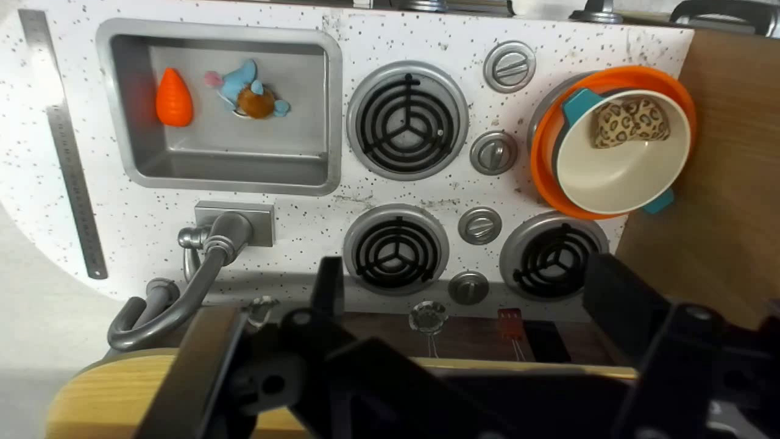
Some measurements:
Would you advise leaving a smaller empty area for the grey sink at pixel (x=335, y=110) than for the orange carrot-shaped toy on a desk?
no
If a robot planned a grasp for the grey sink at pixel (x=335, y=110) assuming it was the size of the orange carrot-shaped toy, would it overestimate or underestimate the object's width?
underestimate
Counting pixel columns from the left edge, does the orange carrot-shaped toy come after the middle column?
no
